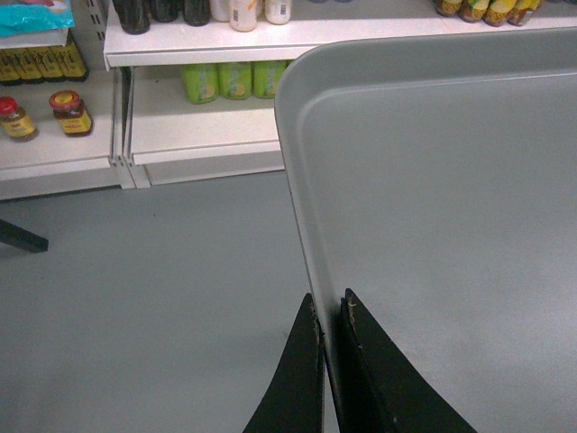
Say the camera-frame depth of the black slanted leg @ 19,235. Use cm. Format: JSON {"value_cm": 87.9}
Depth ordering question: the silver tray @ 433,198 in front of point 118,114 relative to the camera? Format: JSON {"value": true}
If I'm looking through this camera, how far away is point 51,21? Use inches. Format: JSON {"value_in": 28.1}
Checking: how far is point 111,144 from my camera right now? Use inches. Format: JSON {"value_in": 39.4}
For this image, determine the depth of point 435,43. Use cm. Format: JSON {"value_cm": 14.2}
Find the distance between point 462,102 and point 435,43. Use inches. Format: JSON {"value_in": 1.0}
